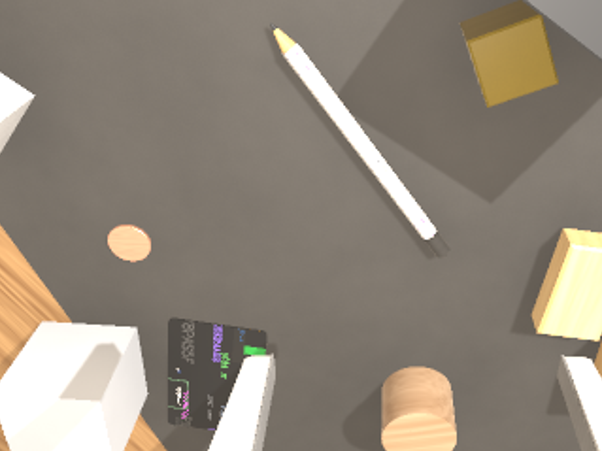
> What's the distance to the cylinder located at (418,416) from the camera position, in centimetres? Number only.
32.5
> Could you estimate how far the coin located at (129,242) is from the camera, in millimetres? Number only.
324
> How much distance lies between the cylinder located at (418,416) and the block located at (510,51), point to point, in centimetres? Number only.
19.4
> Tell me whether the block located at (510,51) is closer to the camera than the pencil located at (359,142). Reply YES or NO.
YES
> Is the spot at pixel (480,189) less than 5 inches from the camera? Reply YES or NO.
NO
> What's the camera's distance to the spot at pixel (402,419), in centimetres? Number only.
32.8
